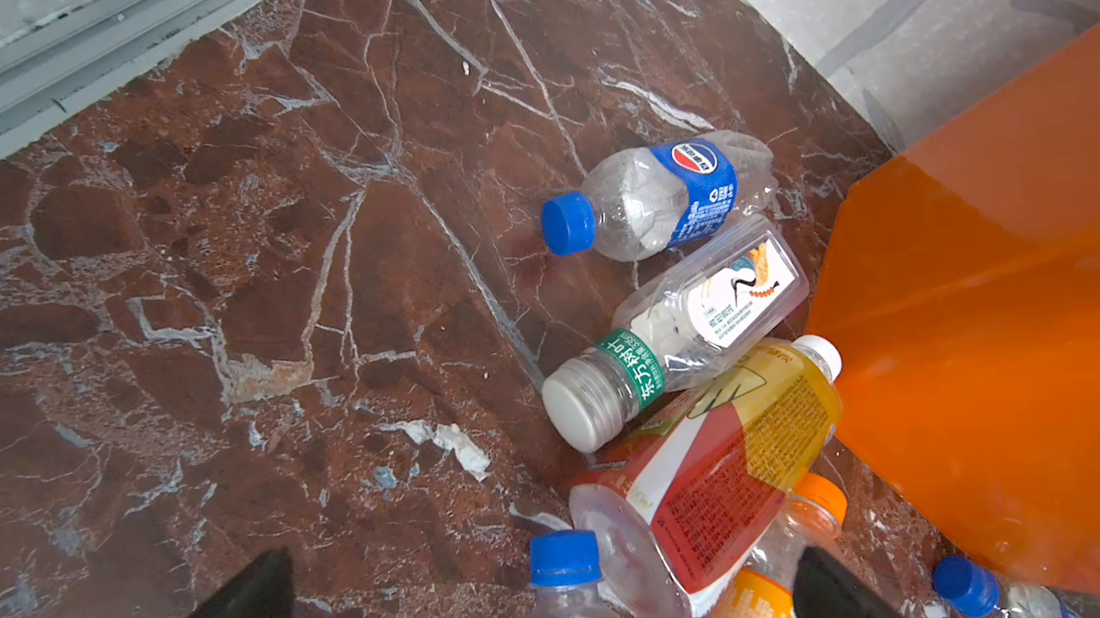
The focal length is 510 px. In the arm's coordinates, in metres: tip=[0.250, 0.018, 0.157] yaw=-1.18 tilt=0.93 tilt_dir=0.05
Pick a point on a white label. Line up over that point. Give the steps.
White label: pixel (737, 292)
Spot straight below the gripper: (393, 547)
Offset right in the picture ≈ 0.155 m
Offset up in the picture ≈ 0.114 m
Picture right, in the arm's axes = (cos(yaw), sin(yaw)) = (cos(-1.18), sin(-1.18)) = (0.381, -0.925)
Picture up, in the arm's axes = (-sin(yaw), cos(yaw)) = (0.925, 0.381)
Move = offset right × picture right + offset up × picture up = 0.155 × (0.381, -0.925) + 0.114 × (0.925, 0.381) = (0.165, -0.100) m
Target = tip + move = (0.250, 0.018) + (0.165, -0.100) = (0.415, -0.082) m
Length of the move = √(0.165² + (-0.100)²) = 0.193 m
Lined up before moving (within 0.02 m)? 0.193 ≥ 0.02, so no
